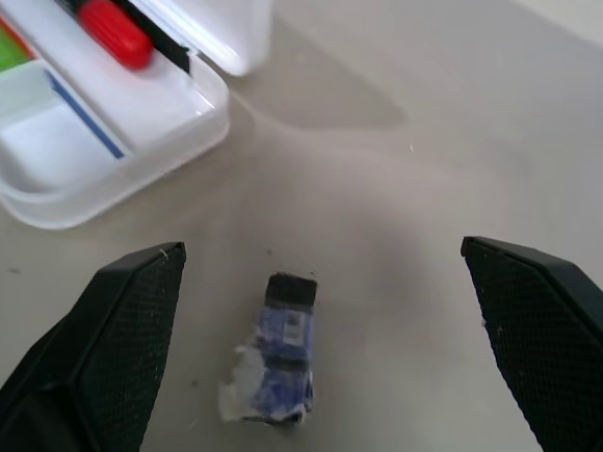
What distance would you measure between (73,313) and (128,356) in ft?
0.037

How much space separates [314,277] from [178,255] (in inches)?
2.03

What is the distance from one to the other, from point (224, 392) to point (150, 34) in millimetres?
155

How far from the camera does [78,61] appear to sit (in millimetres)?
174

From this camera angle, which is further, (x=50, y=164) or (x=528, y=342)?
(x=50, y=164)

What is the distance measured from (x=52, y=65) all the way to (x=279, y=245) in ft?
0.420

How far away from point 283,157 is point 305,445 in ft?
0.345

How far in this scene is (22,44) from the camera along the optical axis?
0.167 m

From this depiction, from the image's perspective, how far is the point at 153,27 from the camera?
17.7cm

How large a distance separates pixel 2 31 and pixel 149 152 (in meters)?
0.094

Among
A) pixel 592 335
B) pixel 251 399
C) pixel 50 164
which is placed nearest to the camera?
pixel 592 335

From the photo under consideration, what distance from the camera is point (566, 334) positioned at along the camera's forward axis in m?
0.066

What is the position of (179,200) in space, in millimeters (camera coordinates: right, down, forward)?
(-45, -10, 148)

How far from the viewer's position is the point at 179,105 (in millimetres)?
172

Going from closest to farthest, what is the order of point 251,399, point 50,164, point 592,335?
point 592,335 < point 251,399 < point 50,164

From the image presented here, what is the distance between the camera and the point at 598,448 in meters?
0.060

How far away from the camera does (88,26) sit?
177 millimetres

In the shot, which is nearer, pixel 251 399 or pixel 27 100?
pixel 251 399

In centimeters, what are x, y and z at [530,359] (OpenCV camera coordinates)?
(4.2, 2.4, 7.5)

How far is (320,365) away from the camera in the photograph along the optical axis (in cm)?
11.9

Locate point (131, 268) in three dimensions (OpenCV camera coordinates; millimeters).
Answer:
(-31, 8, 74)

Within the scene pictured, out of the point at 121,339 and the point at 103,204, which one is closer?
the point at 121,339

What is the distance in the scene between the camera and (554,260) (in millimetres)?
78
